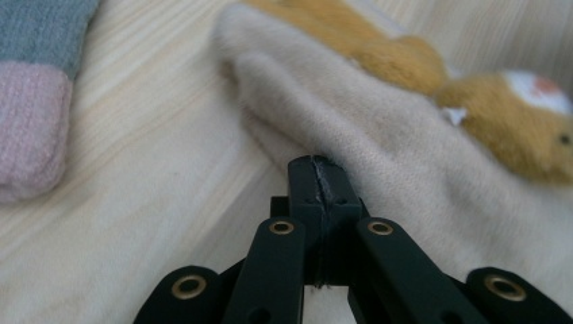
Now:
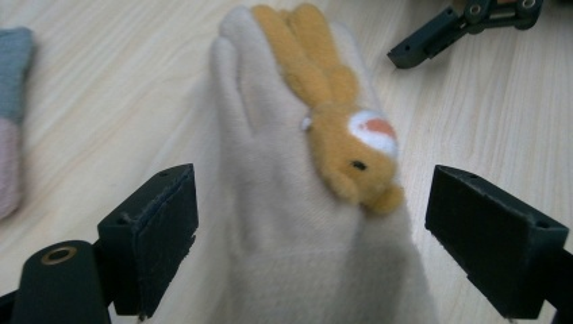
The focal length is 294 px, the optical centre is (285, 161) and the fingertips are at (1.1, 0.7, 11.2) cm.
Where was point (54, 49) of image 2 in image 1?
[124, 2]
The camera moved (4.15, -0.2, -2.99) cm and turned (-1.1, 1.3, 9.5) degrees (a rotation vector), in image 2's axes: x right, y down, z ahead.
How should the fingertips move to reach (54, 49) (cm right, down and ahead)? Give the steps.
In image 1: (124, 2)
Lens distortion: small
Corrected for the turn = (124, 2) rotated by (1.1, -1.3, -9.5) degrees = (88, 23)
Parallax in x = 88 − 54 = 34 px
Pixels from centre = 88 − 285 = -197 px
Depth = (focal length × move right − pixels from centre × move ahead) / parallax = (294 × 4.15 − (-197) × (-2.99)) / 34 = (1220.1 − 589.03) / 34 = 631.07 / 34 = 18.6 cm
Right of the camera ≈ -14.8 cm
Down from the camera ≈ -7.2 cm
Offset = (right, down, depth) − fingertips = (-14.8, -7.2, 18.6) − (1.1, 0.7, 11.2) = (-15.9, -7.9, 7.4) cm
If I closed now, would that point be between the fingertips? no
